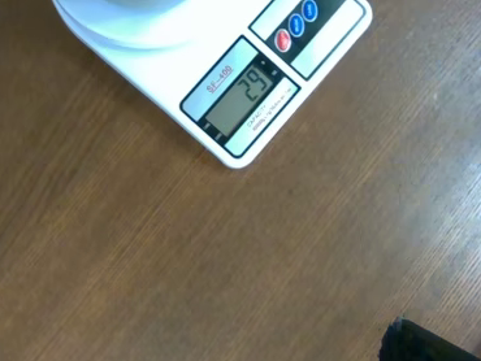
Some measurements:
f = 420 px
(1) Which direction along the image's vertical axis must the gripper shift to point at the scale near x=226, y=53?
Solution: up
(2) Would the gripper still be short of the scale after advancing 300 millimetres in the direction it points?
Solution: no
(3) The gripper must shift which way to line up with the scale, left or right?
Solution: right
